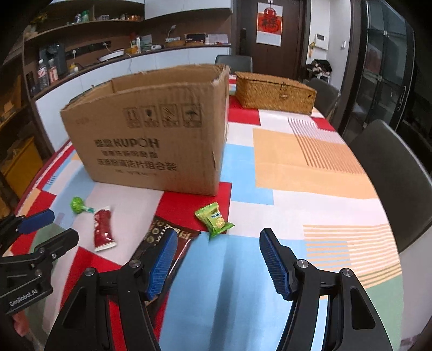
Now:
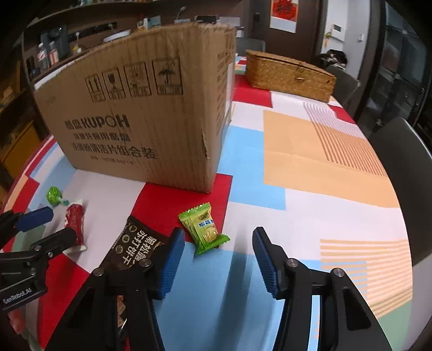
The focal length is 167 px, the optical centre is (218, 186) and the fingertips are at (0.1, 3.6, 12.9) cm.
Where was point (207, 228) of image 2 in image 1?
[218, 218]
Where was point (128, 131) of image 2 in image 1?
[156, 151]
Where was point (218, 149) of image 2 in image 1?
[220, 163]
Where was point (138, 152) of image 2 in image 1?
[163, 166]
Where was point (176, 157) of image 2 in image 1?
[192, 170]
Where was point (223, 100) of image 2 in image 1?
[223, 126]
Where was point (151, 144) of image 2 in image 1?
[174, 160]
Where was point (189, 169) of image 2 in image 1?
[202, 179]
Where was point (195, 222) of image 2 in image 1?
[208, 215]
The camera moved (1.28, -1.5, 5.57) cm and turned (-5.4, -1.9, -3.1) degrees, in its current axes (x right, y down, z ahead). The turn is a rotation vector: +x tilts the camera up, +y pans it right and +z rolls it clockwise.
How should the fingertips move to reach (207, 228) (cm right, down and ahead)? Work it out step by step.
Same point in image 1: (218, 218)
Lens distortion: small
Corrected for the turn = (218, 218) rotated by (5.4, 1.9, 3.1) degrees = (222, 202)
Parallax in y = 202 - 228 = -26 px
Pixels from centre = 202 - 186 = 16 px
Depth = (focal length × move down - pixels from centre × move ahead) / parallax = (167 × (-1.5) - 16 × 5.57) / (-26) = (-250.5 - 89.12) / (-26) = -339.62 / (-26) = 13.1 cm
Right of the camera = (x - centre x) × depth / focal length = (207 - 218) × 13.1 / 167 = -0.9 cm
Down from the camera = (y - centre y) × depth / focal length = (228 - 186) × 13.1 / 167 = 3.3 cm
From the fingertips = (right, down, depth) - fingertips = (-0.9, 3.3, 13.1) - (0.1, 3.6, 12.9) = (-1.0, -0.3, 0.2) cm
If I closed now, would that point be between the fingertips? yes
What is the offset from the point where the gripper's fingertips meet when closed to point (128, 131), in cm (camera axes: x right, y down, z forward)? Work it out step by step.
Same point in image 1: (156, 151)
Lens distortion: too large to triangulate
Depth by eye ≈ 11.3 cm
Right of the camera ≈ -7.2 cm
Down from the camera ≈ -4.3 cm
From the fingertips = (right, down, depth) - fingertips = (-7.2, -4.3, 11.3) - (0.1, 3.6, 12.9) = (-7.3, -7.9, -1.6) cm
If I closed now, would that point be between the fingertips? no
